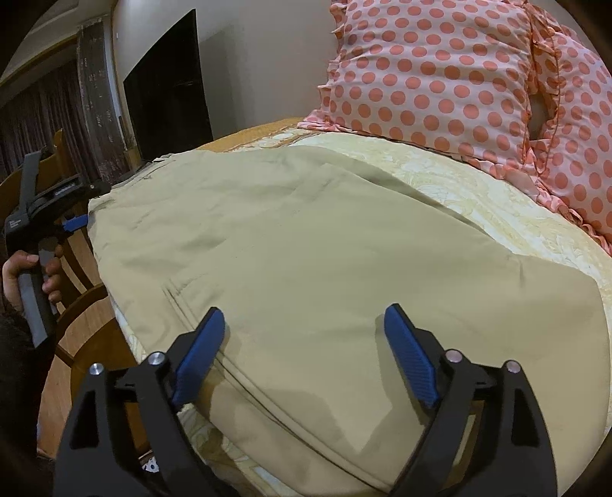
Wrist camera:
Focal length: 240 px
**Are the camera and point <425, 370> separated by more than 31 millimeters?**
yep

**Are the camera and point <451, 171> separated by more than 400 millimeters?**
nope

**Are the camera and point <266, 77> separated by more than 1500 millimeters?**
nope

